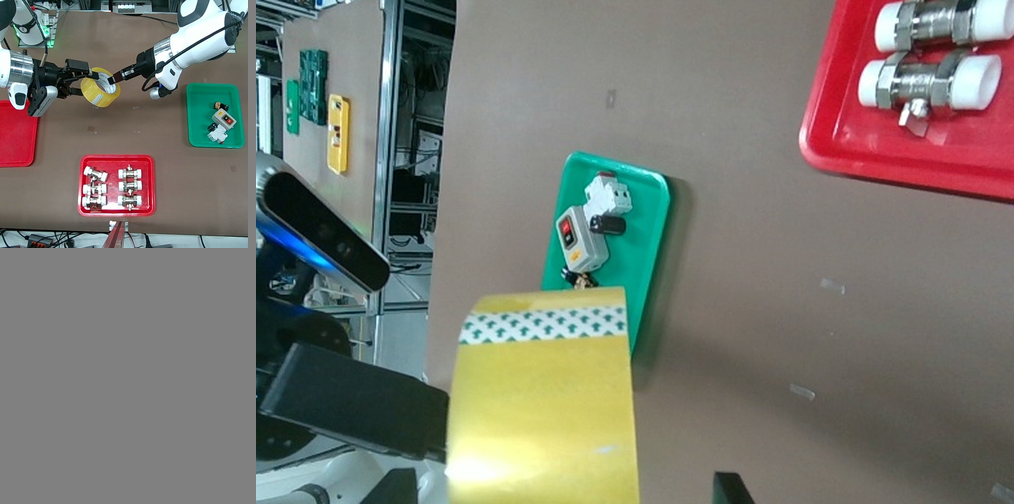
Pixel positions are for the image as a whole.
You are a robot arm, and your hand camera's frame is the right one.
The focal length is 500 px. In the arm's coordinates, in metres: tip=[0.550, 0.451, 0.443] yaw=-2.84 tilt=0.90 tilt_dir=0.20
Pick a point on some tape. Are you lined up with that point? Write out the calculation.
Tape: at (550, 468)
Spot straight below the gripper: (976, 348)
Error right in the picture ≈ 0.039 m, ignoring height (the point only appears left of the landing spot because of the viewpoint)
Error up in the picture ≈ 0.024 m, ignoring height (the point only appears below the landing spot because of the viewpoint)
Picture right, in the arm's axes = (cos(yaw), sin(yaw)) = (cos(-2.84), sin(-2.84)) = (-0.955, -0.297)
Picture up, in the arm's axes = (-sin(yaw), cos(yaw)) = (0.297, -0.955)
Move = error right × picture right + error up × picture up = 0.039 × (-0.955, -0.297) + 0.024 × (0.297, -0.955) = (-0.030, -0.035) m
New position = tip + move = (0.550, 0.451) + (-0.030, -0.035) = (0.520, 0.416) m
Distance to move = √((-0.030)² + (-0.035)²) = 0.046 m
Lined up (within 0.02 m)? 0.046 ≥ 0.02, so no
